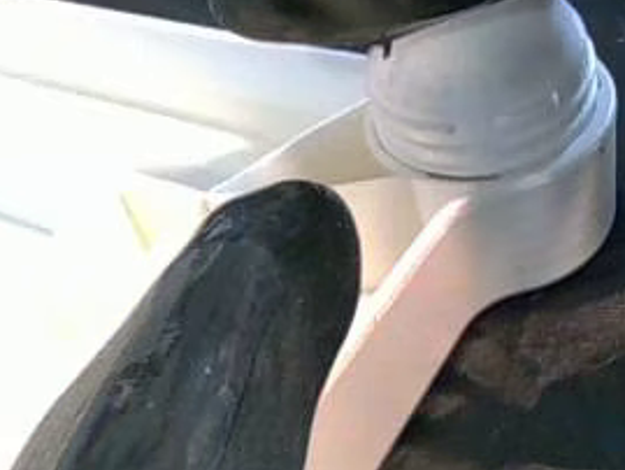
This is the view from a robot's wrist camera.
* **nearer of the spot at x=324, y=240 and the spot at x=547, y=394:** the spot at x=324, y=240
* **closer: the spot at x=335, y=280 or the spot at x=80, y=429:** the spot at x=80, y=429
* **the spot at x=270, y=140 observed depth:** 0.237 m
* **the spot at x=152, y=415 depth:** 0.066 m
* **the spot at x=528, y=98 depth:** 0.172 m
